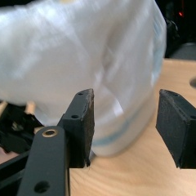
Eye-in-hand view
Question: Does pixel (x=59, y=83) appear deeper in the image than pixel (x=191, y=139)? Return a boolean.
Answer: True

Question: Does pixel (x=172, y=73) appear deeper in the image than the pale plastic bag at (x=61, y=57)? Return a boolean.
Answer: True

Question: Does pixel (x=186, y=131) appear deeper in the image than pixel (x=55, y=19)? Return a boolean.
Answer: False

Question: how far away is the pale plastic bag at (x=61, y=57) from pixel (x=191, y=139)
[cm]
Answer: Approx. 12.9 cm

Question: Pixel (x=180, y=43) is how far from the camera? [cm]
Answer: Approx. 178.1 cm

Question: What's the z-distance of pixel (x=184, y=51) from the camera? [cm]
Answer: Approx. 170.3 cm

